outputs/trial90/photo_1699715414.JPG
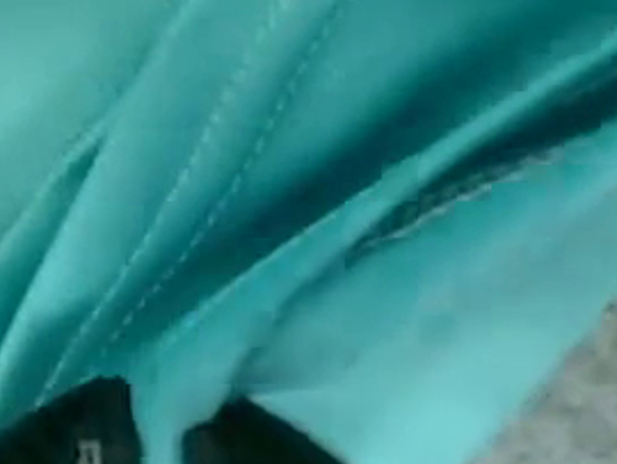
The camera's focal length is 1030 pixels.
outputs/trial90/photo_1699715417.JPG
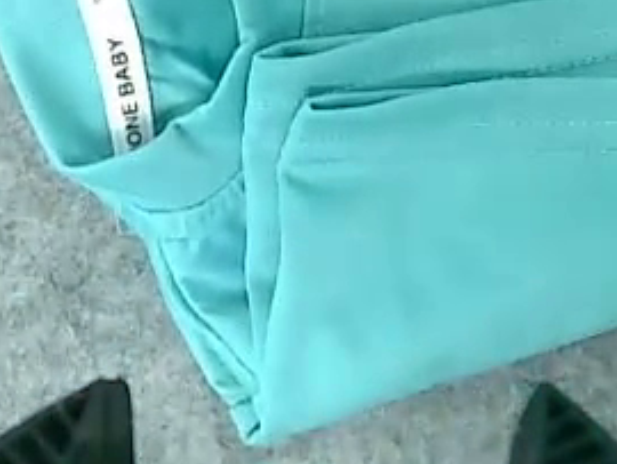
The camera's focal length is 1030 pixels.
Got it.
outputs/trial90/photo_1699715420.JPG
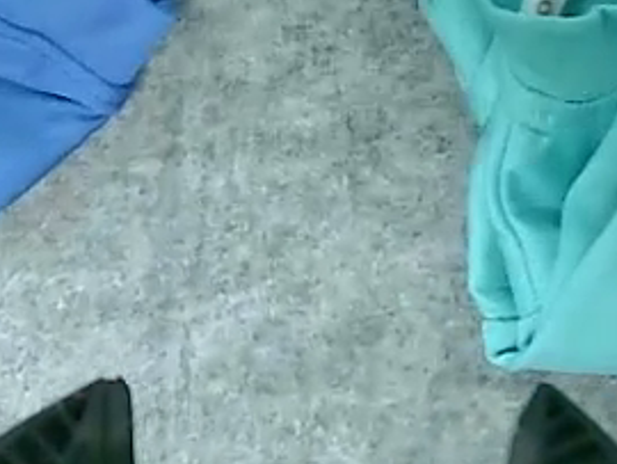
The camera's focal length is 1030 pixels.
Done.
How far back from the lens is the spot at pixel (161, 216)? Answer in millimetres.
216 mm
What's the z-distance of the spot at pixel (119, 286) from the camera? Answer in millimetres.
219 mm
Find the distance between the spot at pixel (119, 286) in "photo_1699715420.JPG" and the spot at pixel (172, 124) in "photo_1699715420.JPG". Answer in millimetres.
37 mm
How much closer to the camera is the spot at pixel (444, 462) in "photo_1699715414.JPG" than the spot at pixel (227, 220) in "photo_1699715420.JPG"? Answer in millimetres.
62 mm
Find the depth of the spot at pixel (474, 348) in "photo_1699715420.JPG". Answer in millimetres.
226 mm
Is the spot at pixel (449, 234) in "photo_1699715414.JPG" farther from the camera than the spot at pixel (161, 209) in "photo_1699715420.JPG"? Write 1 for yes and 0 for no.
0
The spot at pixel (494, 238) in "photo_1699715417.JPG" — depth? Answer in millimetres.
219 mm
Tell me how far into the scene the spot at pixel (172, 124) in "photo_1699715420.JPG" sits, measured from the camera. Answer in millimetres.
212 mm
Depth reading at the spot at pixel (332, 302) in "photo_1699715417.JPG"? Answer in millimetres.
213 mm
